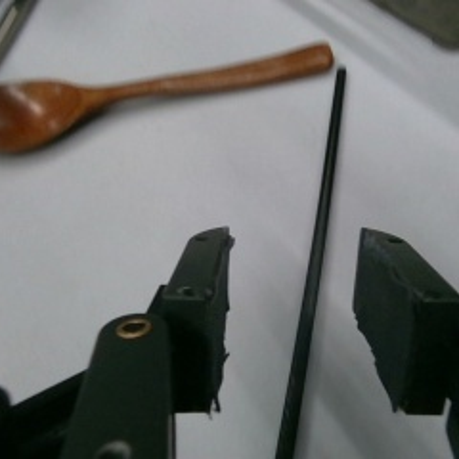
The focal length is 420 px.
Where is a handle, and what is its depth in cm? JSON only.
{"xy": [295, 64], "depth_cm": 19.1}
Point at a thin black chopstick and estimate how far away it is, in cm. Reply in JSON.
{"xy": [287, 437], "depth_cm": 12.7}
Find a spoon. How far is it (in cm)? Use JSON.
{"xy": [6, 119], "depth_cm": 18.8}
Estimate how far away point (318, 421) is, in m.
0.128
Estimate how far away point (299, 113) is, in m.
0.185
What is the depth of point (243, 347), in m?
0.142
